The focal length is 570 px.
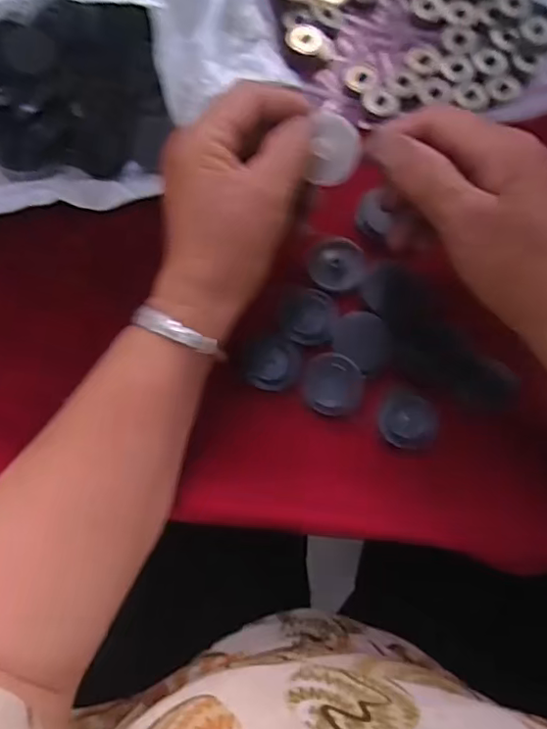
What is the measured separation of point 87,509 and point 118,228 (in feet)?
0.61

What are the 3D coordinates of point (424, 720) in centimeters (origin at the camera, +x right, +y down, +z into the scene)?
(6.8, 16.0, 25.7)

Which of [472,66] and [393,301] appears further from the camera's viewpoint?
[472,66]

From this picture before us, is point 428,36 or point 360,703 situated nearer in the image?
point 360,703

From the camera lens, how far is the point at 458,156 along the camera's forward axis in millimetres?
261

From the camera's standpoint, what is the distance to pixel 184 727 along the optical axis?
0.792 ft

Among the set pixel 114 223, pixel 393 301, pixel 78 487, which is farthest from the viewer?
pixel 114 223

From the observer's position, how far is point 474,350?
1.070 feet

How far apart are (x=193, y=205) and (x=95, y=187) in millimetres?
131

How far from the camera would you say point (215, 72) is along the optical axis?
303 mm

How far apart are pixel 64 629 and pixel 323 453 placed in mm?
156

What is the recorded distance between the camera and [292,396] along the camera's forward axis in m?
0.33

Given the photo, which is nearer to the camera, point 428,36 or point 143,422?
point 143,422

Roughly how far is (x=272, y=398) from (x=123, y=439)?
99 millimetres

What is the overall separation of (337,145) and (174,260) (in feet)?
0.33

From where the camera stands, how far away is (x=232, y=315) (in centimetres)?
27.3

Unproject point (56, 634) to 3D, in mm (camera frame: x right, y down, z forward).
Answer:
(-94, 117, 248)

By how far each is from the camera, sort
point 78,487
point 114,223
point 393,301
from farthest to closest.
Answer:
1. point 114,223
2. point 393,301
3. point 78,487

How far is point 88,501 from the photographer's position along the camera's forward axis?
9.80 inches

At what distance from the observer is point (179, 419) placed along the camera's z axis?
278 mm

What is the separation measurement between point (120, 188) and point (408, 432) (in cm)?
23.3

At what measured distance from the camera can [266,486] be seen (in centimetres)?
32.9

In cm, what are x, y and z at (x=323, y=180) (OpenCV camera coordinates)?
(2.6, -9.5, 29.7)
